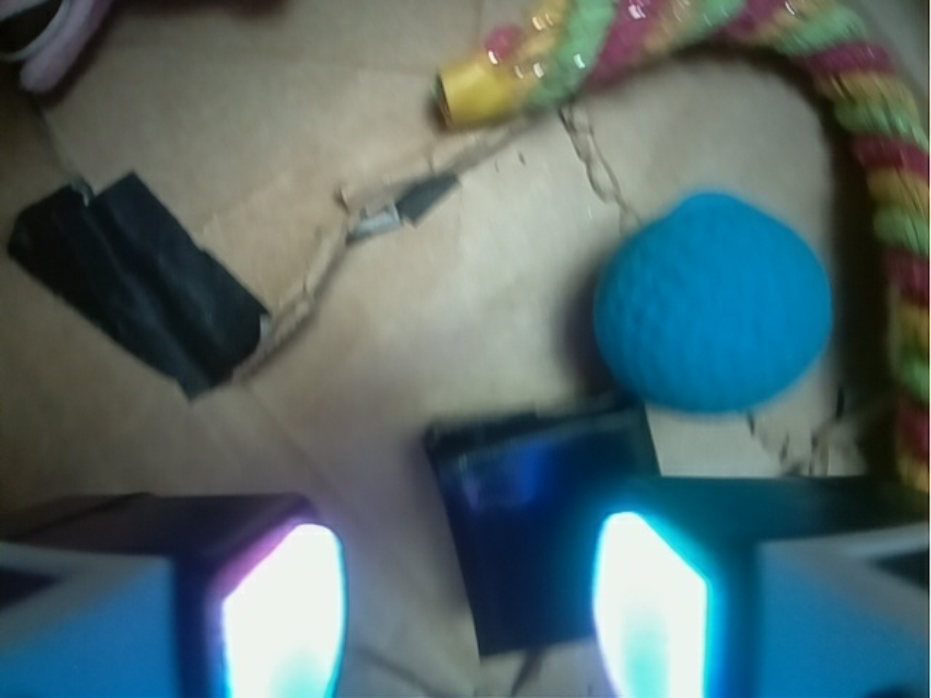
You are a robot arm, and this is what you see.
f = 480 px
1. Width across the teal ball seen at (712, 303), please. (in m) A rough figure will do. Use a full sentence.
The teal ball seen at (712, 303) is approximately 0.04 m in width.
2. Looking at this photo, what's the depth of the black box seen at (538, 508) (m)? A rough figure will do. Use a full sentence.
The black box seen at (538, 508) is at a depth of 0.09 m.
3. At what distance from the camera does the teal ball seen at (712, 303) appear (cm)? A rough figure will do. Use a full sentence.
From where the picture was taken, the teal ball seen at (712, 303) is about 8 cm away.
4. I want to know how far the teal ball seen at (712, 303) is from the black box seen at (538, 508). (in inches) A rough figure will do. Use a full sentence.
distance from the teal ball seen at (712, 303) to the black box seen at (538, 508) is roughly 2 in
